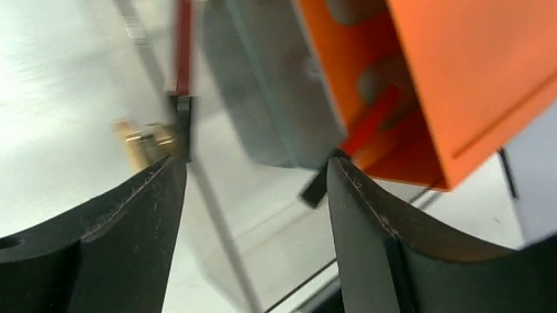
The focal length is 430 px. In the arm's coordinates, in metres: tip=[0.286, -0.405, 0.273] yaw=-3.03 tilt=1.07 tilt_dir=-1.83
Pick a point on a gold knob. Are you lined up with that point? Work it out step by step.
Gold knob: at (145, 140)
Spot straight below the gripper: (101, 155)
Error right in the picture ≈ -0.024 m (measured parallel to the ground, though from here the point appears right of the landing spot)
Error up in the picture ≈ 0.009 m
Picture right, in the arm's axes = (cos(yaw), sin(yaw)) = (cos(-3.03), sin(-3.03)) = (-0.994, -0.111)
Picture up, in the arm's axes = (-sin(yaw), cos(yaw)) = (0.111, -0.994)
Move = error right * picture right + error up * picture up = -0.024 * (-0.994, -0.111) + 0.009 * (0.111, -0.994) = (0.025, -0.006) m
Goal = tip + move = (0.286, -0.405) + (0.025, -0.006) = (0.311, -0.411) m
Length of the move = sqrt(0.025^2 + (-0.006)^2) = 0.026 m
Lined up (within 0.02 m)? 0.026 >= 0.02, so no
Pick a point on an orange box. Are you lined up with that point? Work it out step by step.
Orange box: at (475, 10)
Spot straight below the gripper: (101, 155)
Error right in the picture ≈ 0.150 m
Error up in the picture ≈ 0.086 m
Picture right, in the arm's axes = (cos(yaw), sin(yaw)) = (cos(-3.03), sin(-3.03)) = (-0.994, -0.111)
Picture up, in the arm's axes = (-sin(yaw), cos(yaw)) = (0.111, -0.994)
Move = error right * picture right + error up * picture up = 0.150 * (-0.994, -0.111) + 0.086 * (0.111, -0.994) = (-0.140, -0.102) m
Goal = tip + move = (0.286, -0.405) + (-0.140, -0.102) = (0.146, -0.507) m
Length of the move = sqrt((-0.140)^2 + (-0.102)^2) = 0.173 m
Lined up (within 0.02 m)? 0.173 >= 0.02, so no
